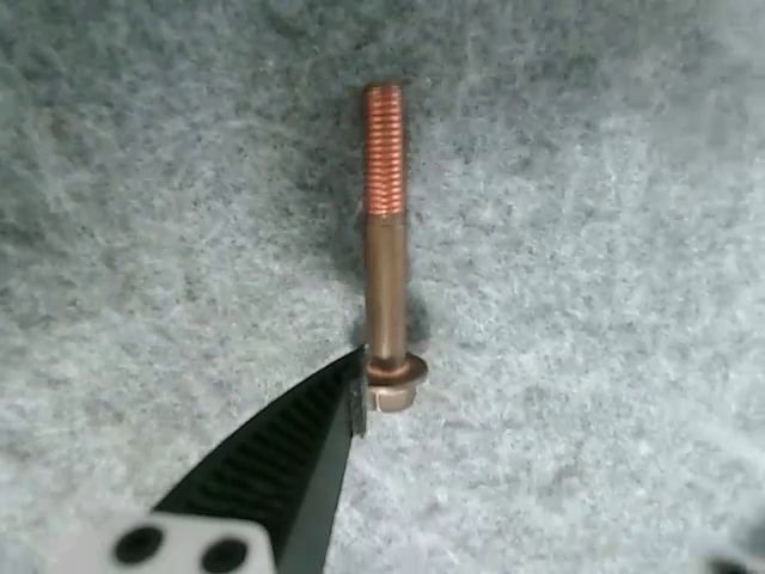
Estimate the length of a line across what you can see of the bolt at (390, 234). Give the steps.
Real span ≈ 7.3 cm
Endpoints: (385, 84), (398, 410)
Span in pixels = √((398 − 385)² + (410 − 84)²) = 326 px
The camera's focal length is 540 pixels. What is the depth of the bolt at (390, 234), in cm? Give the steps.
Depth = focal length × real span ÷ span in pixels = 540 × 7.3 ÷ 326 = 12.1 cm
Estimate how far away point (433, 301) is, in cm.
13.6
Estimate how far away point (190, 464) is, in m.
0.140
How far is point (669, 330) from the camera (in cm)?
15.1
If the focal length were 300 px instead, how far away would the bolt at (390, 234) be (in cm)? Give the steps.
Depth = focal length × real span ÷ span in pixels = 300 × 7.3 ÷ 326 = 6.7 cm
